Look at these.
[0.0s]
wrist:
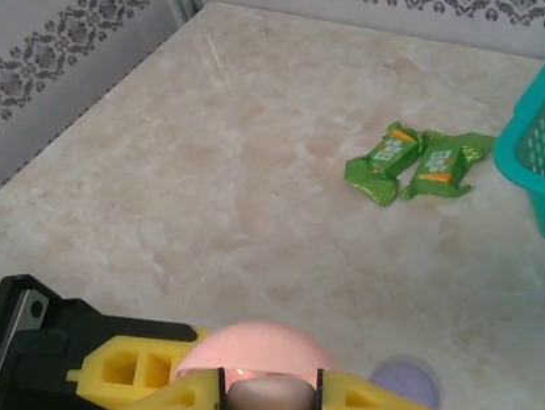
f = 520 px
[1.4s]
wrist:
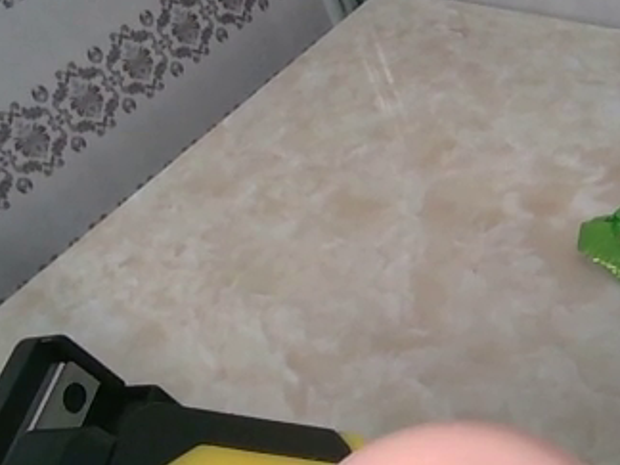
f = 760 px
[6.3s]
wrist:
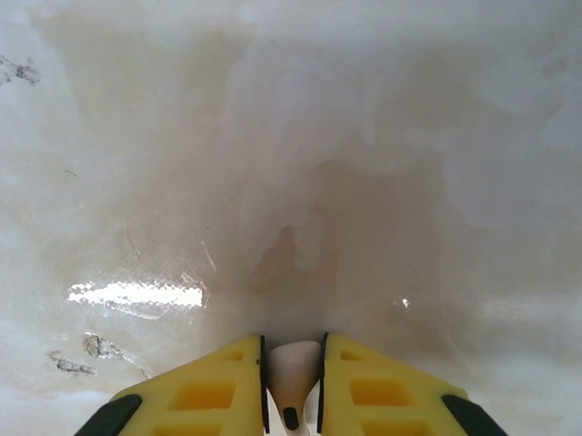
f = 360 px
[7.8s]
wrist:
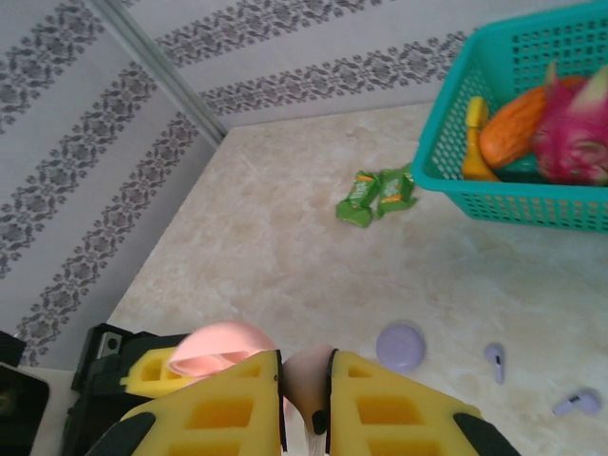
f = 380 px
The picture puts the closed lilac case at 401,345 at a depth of 382 millimetres.
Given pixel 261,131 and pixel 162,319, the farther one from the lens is pixel 261,131.
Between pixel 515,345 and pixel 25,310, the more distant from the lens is pixel 25,310.
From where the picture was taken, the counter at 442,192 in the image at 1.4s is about 560 millimetres away.
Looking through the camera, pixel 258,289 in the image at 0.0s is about 462 millimetres away.
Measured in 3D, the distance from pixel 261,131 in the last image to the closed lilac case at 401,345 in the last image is 572 millimetres.
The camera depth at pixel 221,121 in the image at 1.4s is 752 millimetres.
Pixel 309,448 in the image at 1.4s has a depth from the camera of 126 millimetres.
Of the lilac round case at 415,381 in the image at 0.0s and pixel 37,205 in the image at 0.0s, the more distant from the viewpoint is pixel 37,205 in the image at 0.0s.
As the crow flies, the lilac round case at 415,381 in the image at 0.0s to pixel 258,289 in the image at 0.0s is 154 millimetres.
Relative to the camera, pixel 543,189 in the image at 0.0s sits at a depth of 329 millimetres.
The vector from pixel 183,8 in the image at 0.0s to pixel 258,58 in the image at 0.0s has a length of 234 millimetres.
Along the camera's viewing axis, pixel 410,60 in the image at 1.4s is 706 millimetres out.
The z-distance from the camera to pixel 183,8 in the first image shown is 839 millimetres.
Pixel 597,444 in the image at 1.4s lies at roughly 374 millimetres from the camera.
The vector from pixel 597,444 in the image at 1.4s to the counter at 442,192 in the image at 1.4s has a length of 239 millimetres.
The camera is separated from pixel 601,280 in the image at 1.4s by 447 millimetres.
